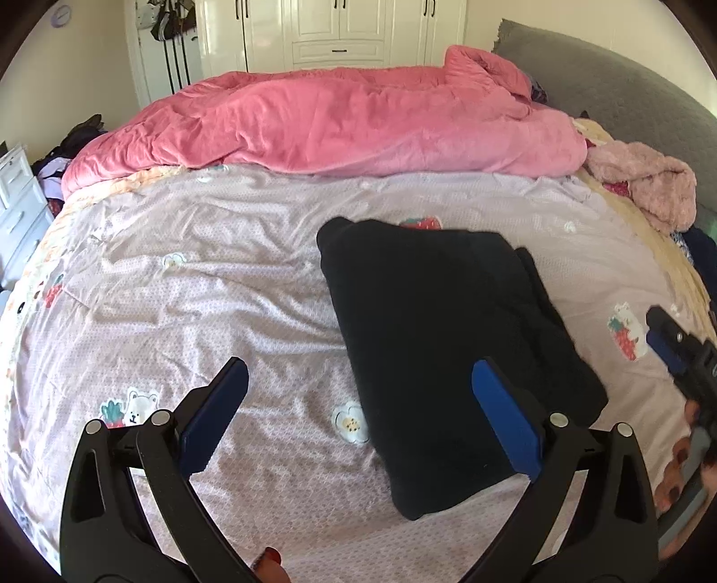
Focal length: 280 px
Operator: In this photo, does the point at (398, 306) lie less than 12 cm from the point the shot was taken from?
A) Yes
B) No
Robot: B)
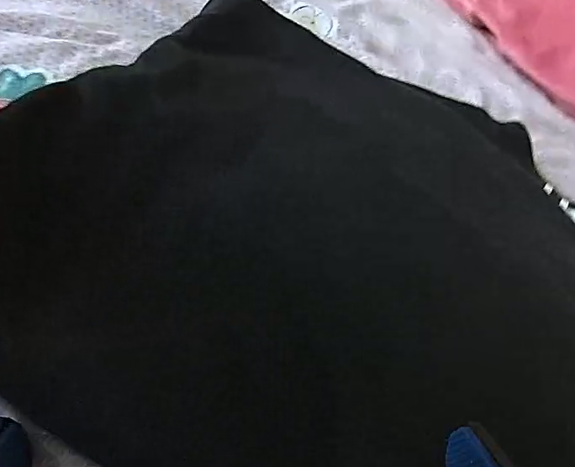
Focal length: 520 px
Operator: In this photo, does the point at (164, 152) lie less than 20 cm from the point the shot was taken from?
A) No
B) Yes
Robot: B)
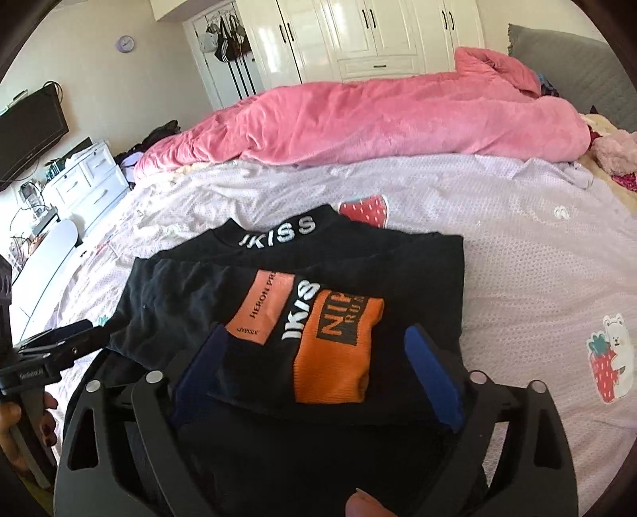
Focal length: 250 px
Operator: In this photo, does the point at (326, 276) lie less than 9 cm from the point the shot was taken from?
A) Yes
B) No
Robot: B)
